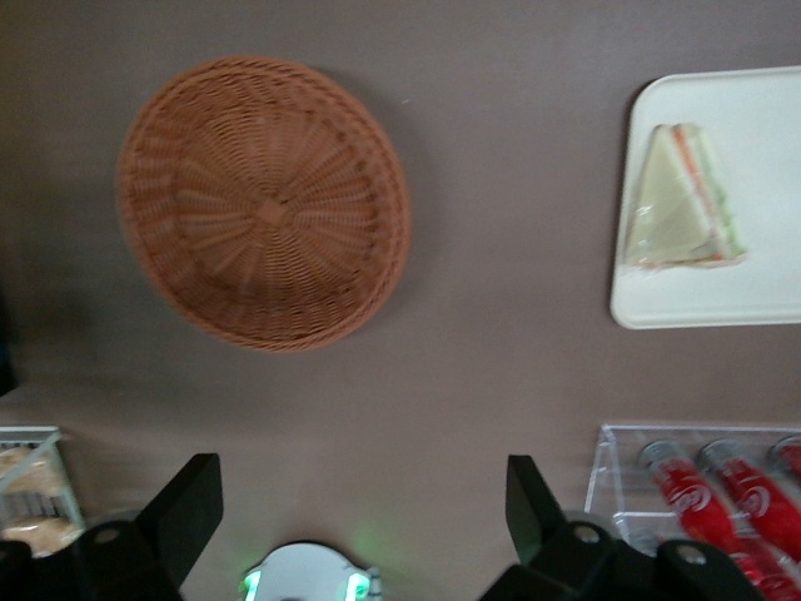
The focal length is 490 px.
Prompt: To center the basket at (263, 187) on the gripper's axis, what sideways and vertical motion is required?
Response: Move 13.3 cm to the left and 11.9 cm up.

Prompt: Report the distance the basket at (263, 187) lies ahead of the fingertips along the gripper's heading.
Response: Roughly 37.0 cm.

